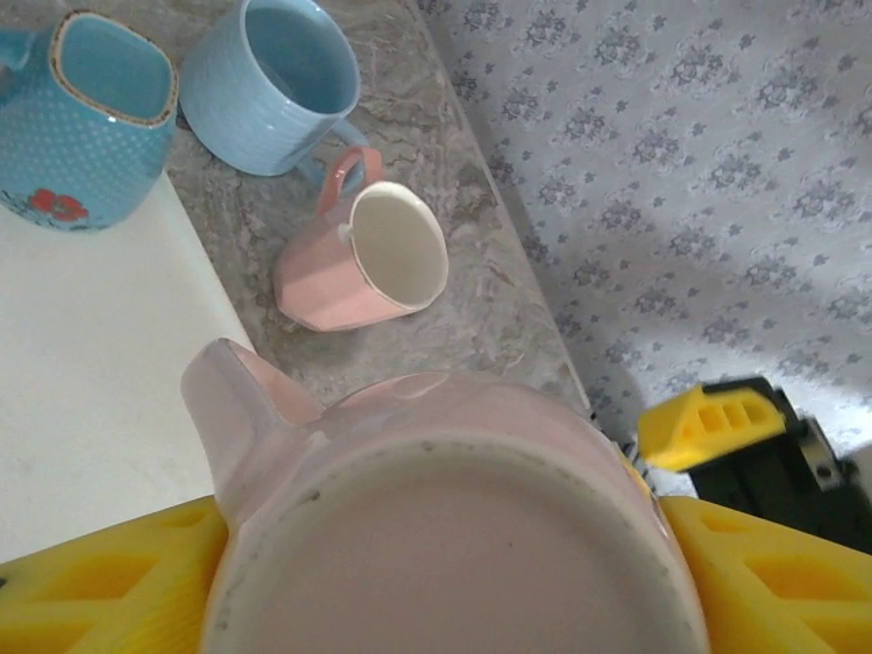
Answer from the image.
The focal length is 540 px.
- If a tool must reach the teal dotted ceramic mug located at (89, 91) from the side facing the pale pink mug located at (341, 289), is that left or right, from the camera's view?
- right
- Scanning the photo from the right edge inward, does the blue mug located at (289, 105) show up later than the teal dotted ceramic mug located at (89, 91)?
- no
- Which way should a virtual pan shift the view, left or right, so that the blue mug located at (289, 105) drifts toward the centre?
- left
